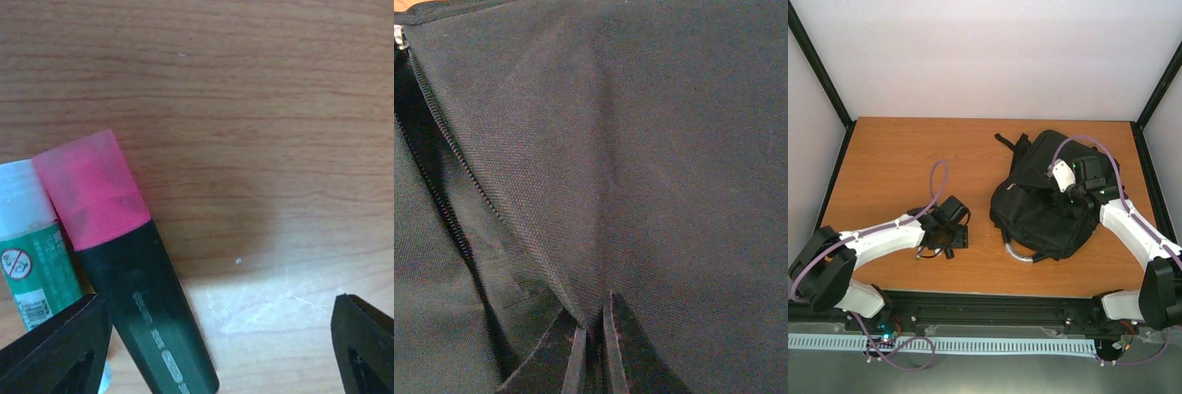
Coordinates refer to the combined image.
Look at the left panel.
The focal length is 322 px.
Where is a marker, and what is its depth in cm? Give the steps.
Pixel: (120, 246)
Edge pixels: (95, 289), (168, 254)
Span in pixels = sqrt((168 - 95)^2 + (289 - 254)^2) = 81 px
Real span ≈ 2.6 cm
Depth = focal length * real span / span in pixels = 322 * 2.6 / 81 = 10.3 cm
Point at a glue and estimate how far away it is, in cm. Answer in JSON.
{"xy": [21, 234], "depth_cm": 9.4}
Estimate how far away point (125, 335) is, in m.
0.109
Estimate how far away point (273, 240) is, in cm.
12.6
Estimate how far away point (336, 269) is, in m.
0.132
